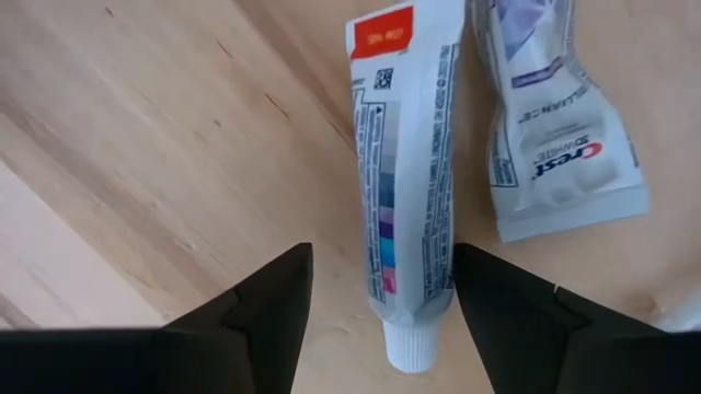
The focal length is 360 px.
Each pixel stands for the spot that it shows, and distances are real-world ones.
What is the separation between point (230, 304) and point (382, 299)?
0.040 meters

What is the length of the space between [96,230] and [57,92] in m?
0.045

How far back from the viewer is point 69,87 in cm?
10.6

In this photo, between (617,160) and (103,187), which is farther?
(103,187)

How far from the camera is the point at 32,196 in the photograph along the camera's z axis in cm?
11.8

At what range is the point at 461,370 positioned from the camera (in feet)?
0.409

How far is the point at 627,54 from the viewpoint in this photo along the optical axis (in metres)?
0.092

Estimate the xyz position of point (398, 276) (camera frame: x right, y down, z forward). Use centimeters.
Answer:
(1.1, 1.9, 8.7)

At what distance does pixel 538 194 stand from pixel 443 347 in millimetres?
63

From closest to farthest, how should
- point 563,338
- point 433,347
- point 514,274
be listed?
point 563,338 < point 514,274 < point 433,347

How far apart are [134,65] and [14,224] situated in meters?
0.074

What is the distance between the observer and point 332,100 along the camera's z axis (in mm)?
101

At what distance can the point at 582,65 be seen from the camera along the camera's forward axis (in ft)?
0.307

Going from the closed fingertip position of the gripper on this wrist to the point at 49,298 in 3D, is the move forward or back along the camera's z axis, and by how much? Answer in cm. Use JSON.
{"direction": "forward", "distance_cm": 2.0}

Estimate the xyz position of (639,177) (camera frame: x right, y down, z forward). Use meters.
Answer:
(0.071, -0.006, 0.087)

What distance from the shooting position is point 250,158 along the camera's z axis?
10.8 cm

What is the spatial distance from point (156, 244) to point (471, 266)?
101mm

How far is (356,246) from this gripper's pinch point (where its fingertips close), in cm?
1.1

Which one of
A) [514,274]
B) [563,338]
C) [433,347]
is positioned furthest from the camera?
[433,347]

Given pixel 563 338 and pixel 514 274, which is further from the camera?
pixel 514 274

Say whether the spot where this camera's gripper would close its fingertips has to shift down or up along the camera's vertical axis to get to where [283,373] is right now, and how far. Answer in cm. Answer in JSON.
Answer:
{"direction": "down", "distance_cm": 1.9}

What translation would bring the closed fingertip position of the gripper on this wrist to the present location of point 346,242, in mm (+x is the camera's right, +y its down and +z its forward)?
(-12, -6, 4)

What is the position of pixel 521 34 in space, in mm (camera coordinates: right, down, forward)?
(35, -35, 73)

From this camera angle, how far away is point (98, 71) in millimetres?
104

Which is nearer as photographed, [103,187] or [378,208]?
[378,208]

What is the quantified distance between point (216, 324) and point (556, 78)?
0.085 metres

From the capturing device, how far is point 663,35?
3.56 inches
